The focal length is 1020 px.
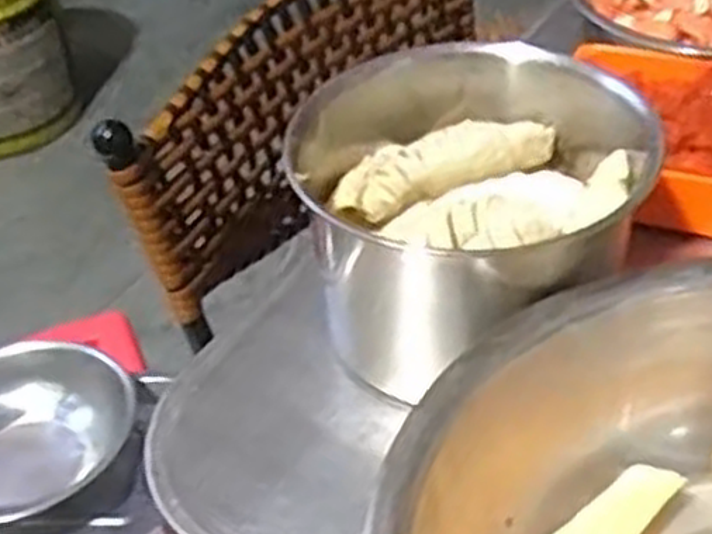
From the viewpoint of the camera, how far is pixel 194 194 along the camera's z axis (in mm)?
669

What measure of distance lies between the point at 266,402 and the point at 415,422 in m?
0.14

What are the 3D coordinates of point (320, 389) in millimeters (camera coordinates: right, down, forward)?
(-18, 60, 490)

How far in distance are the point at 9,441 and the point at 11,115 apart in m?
0.93

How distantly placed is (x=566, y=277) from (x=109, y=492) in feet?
1.40

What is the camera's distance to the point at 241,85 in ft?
2.27

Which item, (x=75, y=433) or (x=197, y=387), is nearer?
(x=197, y=387)

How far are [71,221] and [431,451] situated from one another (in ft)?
3.86

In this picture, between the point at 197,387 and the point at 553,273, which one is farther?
the point at 197,387

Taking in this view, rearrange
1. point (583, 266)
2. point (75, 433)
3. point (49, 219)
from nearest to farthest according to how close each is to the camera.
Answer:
point (583, 266) → point (75, 433) → point (49, 219)

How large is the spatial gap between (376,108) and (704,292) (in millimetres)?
190

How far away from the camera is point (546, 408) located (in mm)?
395

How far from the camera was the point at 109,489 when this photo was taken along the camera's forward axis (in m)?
0.72

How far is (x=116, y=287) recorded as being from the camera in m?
1.35

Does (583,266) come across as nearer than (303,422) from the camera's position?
Yes

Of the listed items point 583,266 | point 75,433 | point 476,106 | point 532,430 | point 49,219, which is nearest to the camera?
point 532,430

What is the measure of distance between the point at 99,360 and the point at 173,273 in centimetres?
17.1

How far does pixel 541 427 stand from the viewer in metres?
0.40

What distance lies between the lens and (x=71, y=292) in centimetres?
136.1

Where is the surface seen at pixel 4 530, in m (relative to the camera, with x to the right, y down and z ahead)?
(-0.254, 0.190, 0.711)

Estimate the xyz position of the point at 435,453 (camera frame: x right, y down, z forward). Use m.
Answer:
(0.028, 0.067, 0.362)

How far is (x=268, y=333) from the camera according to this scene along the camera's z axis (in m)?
0.52

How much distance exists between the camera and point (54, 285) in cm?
137.9
